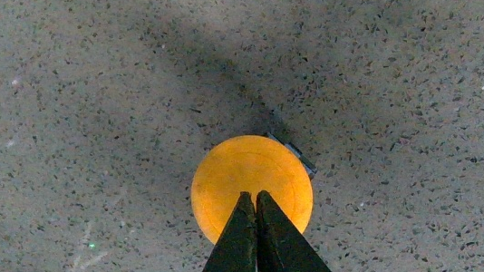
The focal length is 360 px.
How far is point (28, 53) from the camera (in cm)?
20.7
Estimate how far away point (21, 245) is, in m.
0.204
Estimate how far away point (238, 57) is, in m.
0.182
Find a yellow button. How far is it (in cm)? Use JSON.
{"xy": [250, 164], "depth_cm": 10.7}
